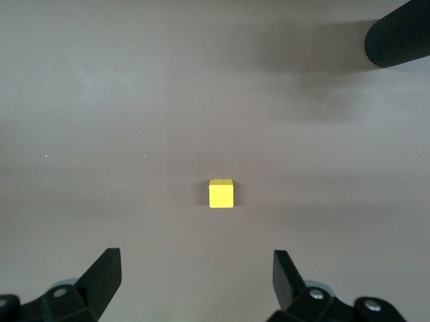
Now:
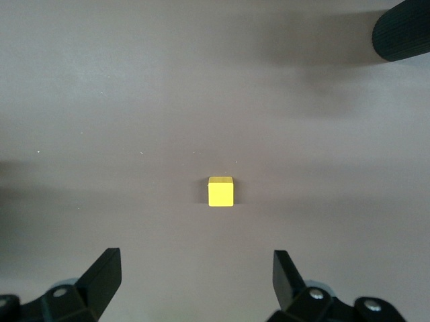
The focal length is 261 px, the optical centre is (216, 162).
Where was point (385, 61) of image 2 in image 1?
[378, 67]
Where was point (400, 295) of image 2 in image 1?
[399, 297]
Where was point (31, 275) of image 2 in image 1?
[37, 276]
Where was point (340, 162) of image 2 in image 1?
[336, 164]
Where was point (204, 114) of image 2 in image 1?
[205, 119]
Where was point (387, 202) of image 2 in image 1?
[383, 203]
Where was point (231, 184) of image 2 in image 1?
[231, 186]
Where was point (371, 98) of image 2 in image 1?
[365, 102]
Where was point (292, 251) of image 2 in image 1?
[292, 252]
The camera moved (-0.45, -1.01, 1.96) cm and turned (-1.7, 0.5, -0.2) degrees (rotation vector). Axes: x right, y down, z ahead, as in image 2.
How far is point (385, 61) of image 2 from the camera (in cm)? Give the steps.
In image 1: (378, 67)
Lens distortion: small
Corrected for the turn = (378, 67) rotated by (1.7, -0.5, 0.2) degrees = (377, 59)
Disparity in x = 377 - 385 = -8 px, too small to triangulate
Estimated depth ≈ 50.5 cm
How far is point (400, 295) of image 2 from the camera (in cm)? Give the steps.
In image 1: (399, 297)
Lens distortion: small
Corrected for the turn = (399, 297) rotated by (1.7, -0.5, 0.2) degrees = (393, 287)
Disparity in y = 287 - 295 = -8 px, too small to triangulate
Estimated depth ≈ 61.7 cm
